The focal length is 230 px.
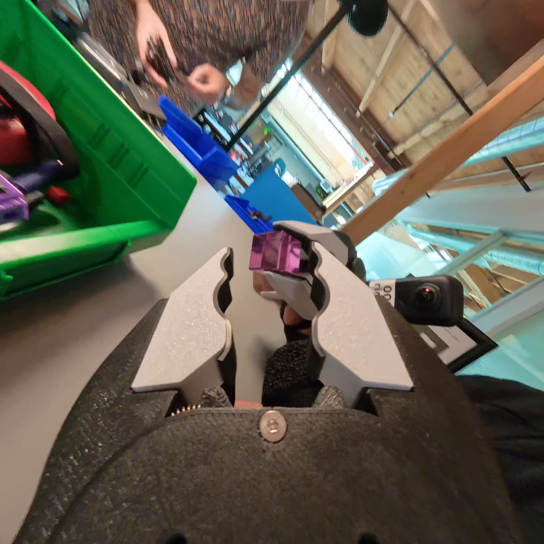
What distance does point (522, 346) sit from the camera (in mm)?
1578

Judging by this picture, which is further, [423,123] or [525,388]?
[423,123]

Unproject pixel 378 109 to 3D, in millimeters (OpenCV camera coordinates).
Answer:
(2196, -3349, 4712)

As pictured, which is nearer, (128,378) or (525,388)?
(128,378)

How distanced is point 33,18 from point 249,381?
1.229 ft

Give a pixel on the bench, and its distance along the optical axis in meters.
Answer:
(153, 323), 0.082 meters

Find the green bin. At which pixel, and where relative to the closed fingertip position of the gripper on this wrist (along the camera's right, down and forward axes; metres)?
(97,164), offset (-0.164, -0.084, 0.062)

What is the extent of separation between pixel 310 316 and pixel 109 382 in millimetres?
129

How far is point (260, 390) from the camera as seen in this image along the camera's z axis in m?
0.247

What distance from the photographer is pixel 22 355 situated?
0.409ft

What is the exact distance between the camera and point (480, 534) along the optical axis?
0.037m

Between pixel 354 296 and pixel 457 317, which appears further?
pixel 457 317

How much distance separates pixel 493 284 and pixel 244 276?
5.307 m

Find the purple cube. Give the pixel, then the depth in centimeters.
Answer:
[275, 255], 14.1 centimeters

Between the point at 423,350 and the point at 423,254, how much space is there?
14.850 ft

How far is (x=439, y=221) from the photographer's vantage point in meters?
3.673

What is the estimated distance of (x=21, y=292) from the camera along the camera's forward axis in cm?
11.8

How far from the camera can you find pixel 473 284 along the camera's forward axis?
4.115 meters

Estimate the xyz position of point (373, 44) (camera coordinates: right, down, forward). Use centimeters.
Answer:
(156.3, -351.8, 352.3)

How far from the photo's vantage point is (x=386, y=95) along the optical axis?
420.7cm
